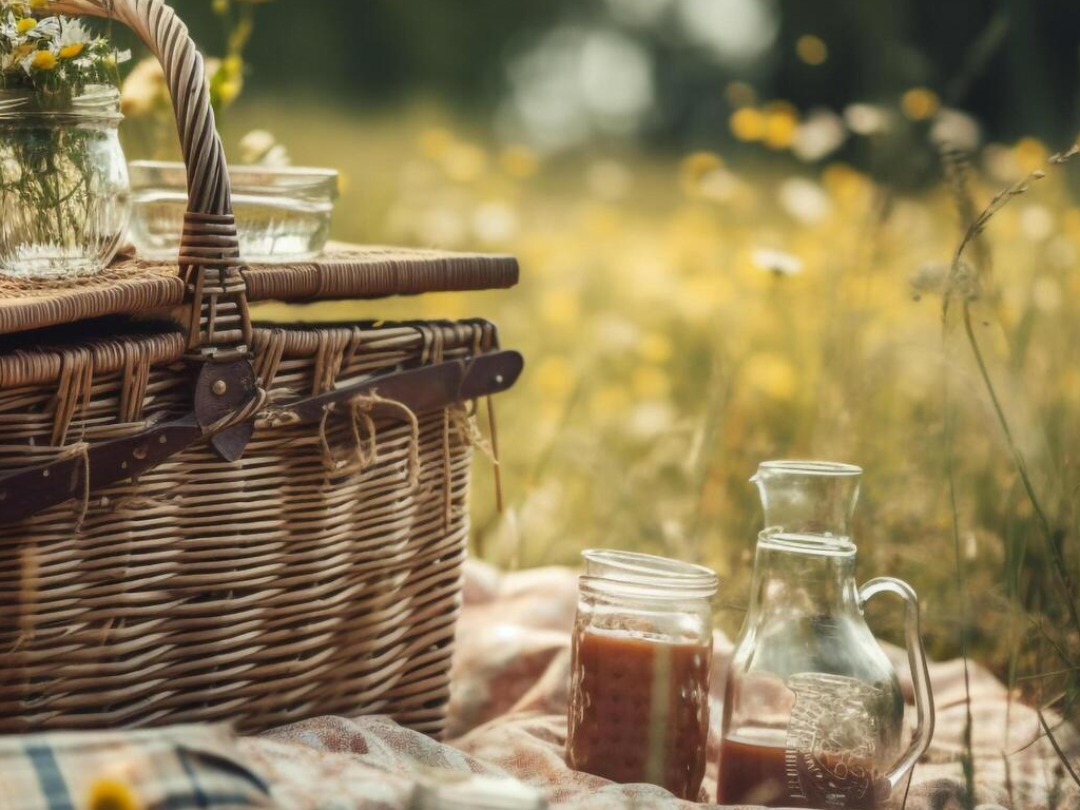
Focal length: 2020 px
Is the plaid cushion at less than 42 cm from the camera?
No
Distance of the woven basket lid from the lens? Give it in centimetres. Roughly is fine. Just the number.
109
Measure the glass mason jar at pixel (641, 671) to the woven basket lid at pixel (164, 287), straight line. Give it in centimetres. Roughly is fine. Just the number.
34
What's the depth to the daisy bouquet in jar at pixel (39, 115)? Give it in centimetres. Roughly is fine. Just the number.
110
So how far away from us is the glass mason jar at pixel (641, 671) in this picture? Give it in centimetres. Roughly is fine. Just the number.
114
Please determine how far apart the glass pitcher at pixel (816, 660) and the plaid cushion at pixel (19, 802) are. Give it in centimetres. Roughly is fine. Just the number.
45
